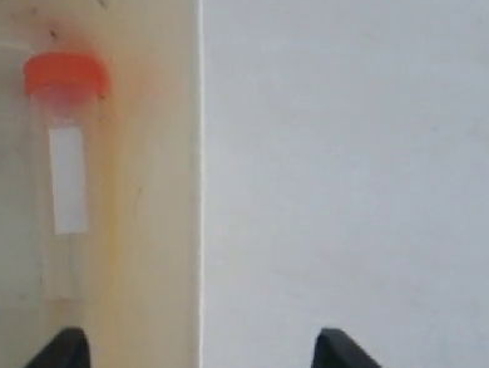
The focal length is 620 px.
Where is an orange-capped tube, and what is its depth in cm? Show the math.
Location: (64, 171)
Edge pixels: (65, 53), (65, 300)
Apparent size = 300 − 53 = 247 px
Actual size ≈ 11.3 cm
Distance = focal length × actual size / apparent size = 620 × 11.3 / 247 = 28.4 cm
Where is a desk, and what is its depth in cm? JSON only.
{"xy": [409, 185], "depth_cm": 33.0}
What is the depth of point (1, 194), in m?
0.283
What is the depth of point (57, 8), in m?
0.286
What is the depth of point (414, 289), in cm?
32.0
